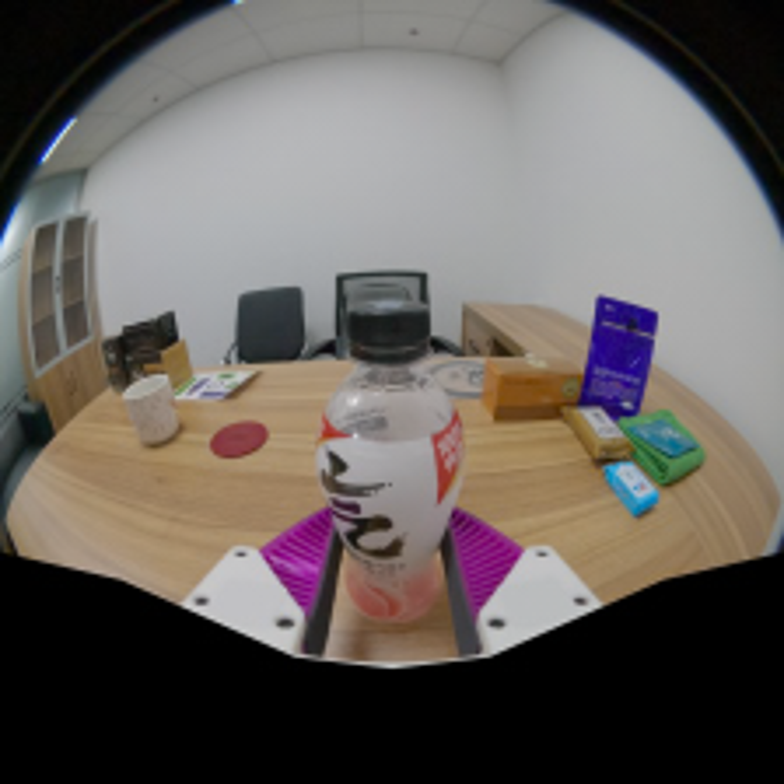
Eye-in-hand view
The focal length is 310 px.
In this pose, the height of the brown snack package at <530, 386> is 77 millimetres.
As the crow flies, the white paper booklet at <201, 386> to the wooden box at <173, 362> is 91 millimetres.
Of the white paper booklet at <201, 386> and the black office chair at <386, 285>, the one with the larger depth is the black office chair.
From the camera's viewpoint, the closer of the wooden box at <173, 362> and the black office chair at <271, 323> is the wooden box.
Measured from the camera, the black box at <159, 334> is 484 millimetres away.
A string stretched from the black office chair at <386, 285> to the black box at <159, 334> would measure 928 millimetres.
